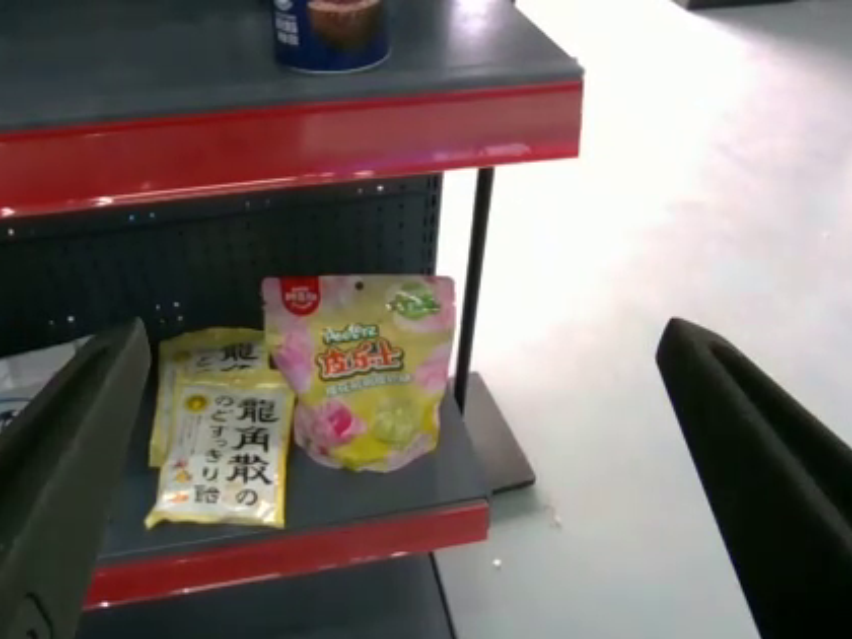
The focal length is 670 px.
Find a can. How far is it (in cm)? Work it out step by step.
Location: (335, 37)
Edge pixels: (276, 36), (388, 36)
Apparent size = 388 - 276 = 112 px
Real size ≈ 5.9 cm
Depth = focal length · real size / apparent size = 670 · 5.9 / 112 = 35.3 cm
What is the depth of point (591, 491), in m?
1.258
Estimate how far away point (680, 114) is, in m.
2.254
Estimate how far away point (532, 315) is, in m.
1.597
